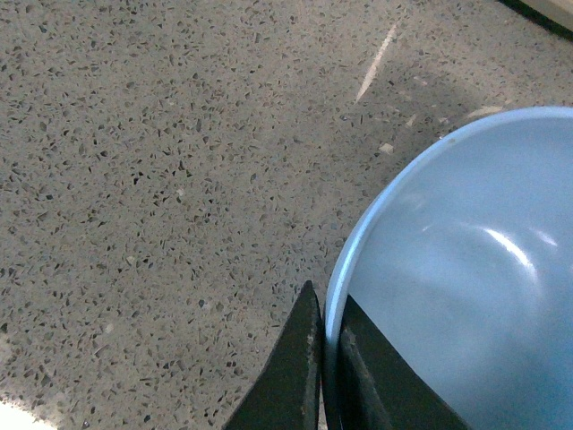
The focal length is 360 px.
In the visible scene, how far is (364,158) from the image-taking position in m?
0.160

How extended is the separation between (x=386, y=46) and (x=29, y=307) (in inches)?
7.40

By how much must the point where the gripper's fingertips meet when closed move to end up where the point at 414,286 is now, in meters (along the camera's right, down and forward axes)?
(0.037, 0.002, 0.027)

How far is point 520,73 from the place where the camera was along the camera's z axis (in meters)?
0.186

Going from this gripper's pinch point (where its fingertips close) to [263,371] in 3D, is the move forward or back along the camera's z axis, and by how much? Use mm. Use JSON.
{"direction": "back", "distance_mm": 34}

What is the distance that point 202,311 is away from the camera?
0.134 m

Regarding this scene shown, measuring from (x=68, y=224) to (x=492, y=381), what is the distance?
0.167m

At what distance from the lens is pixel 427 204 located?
0.394 ft

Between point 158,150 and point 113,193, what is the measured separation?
24 millimetres

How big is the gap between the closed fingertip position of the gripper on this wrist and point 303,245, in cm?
4.6

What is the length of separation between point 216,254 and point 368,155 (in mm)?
80

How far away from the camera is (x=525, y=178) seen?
11.7 cm

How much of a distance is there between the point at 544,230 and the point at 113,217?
0.159 m

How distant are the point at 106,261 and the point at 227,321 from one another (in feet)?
0.165

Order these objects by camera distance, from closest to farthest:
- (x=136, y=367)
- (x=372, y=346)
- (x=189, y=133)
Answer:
(x=372, y=346), (x=136, y=367), (x=189, y=133)

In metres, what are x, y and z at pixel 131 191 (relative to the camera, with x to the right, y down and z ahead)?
(-0.060, -0.011, 0.138)

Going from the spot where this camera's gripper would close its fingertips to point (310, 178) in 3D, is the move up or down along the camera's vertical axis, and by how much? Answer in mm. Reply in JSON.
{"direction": "up", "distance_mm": 39}

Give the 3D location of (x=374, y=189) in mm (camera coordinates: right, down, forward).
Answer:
(39, -14, 157)

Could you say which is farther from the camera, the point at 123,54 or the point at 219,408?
the point at 123,54

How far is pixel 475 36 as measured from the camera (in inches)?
7.31

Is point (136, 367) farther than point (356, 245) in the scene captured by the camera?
Yes

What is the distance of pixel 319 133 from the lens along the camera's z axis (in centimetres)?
15.8

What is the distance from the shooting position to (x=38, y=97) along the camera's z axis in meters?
0.139

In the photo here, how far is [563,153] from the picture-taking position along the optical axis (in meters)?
0.106

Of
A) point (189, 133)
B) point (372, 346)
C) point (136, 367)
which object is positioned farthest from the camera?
point (189, 133)

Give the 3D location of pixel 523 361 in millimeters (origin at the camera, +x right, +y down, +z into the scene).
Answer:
(88, 52, 131)

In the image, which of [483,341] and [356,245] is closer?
[356,245]
